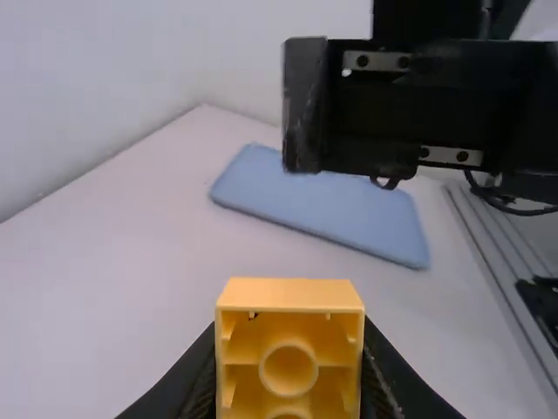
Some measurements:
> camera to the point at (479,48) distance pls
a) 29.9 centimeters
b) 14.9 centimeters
b
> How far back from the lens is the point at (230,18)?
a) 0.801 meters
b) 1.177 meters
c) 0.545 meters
a
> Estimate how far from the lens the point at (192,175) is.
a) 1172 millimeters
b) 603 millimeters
b
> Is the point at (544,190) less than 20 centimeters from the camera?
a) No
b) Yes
b
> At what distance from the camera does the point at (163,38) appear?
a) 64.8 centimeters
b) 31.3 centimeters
a
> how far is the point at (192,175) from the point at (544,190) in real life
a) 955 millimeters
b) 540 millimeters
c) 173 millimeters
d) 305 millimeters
b
